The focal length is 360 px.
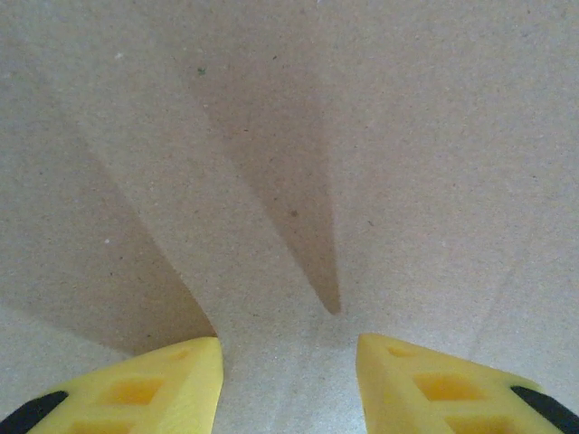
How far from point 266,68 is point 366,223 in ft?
0.142

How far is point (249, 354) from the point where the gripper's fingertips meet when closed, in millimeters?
10

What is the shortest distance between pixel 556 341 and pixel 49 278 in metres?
0.148

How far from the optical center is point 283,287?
0.295ft

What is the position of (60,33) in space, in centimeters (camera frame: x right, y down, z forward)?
(-4.2, -3.4, 6.5)

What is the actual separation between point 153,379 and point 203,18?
0.072 metres

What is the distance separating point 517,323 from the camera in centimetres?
10.9

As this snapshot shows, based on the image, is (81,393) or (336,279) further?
(336,279)

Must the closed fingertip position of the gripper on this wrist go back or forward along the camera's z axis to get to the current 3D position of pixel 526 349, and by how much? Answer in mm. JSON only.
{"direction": "forward", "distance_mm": 20}

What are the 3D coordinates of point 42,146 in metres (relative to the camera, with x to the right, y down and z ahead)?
(-0.048, -0.014, 0.070)

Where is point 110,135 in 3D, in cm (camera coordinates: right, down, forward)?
(-3.5, -1.7, 7.2)

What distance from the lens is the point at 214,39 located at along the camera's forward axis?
0.070 metres

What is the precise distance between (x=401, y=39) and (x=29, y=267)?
9.5 centimetres

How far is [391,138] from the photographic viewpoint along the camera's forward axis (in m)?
0.083

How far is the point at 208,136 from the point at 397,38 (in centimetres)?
4.6

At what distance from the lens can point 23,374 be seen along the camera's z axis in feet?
0.275

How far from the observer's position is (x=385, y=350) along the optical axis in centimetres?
7.8

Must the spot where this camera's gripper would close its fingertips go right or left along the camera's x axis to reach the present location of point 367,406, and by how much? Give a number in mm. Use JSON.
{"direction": "right", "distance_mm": 19}

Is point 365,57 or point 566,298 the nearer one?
point 365,57

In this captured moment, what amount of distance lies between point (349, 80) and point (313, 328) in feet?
0.206

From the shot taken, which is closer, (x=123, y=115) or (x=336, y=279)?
(x=123, y=115)

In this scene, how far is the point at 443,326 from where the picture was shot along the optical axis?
104 millimetres

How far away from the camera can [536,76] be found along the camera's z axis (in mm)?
85

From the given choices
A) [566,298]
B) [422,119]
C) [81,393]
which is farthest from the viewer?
[566,298]

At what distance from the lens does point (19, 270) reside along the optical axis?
0.251ft

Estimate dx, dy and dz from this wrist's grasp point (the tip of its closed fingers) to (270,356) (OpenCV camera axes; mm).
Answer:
(-4, 2, 3)

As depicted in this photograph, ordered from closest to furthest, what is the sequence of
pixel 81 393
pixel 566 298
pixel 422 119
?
1. pixel 81 393
2. pixel 422 119
3. pixel 566 298
